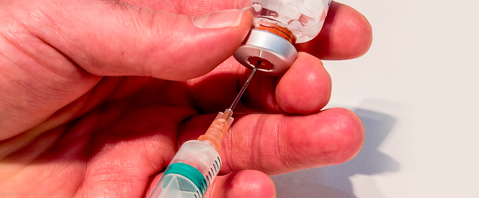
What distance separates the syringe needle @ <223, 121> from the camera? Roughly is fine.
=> 0.21 meters.
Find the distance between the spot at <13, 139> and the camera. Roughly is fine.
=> 0.24 meters.
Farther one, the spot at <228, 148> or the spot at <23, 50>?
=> The spot at <228, 148>.
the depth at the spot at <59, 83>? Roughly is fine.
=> 0.22 meters.
